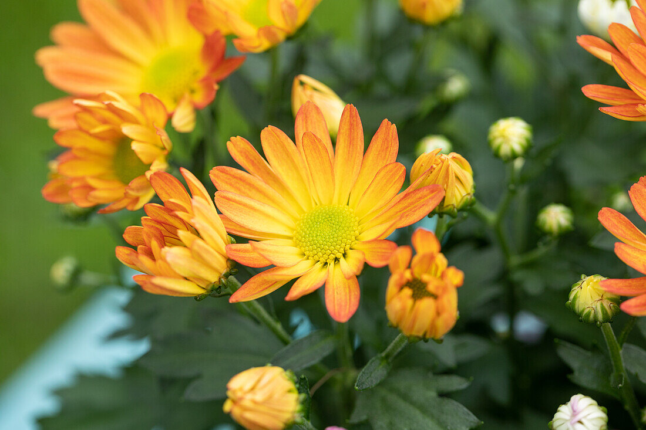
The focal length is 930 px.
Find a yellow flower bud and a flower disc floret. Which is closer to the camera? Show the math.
Yellow flower bud: at (421, 289), depth: about 19.6 cm
Flower disc floret: at (327, 232), depth: about 22.6 cm
Comparison: 19.6 < 22.6
Closer: yellow flower bud
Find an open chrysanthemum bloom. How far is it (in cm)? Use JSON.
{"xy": [317, 206], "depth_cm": 23.3}
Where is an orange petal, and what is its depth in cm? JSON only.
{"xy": [347, 153], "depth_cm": 22.0}
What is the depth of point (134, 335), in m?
0.278
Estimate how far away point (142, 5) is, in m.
0.284
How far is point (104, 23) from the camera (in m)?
0.282
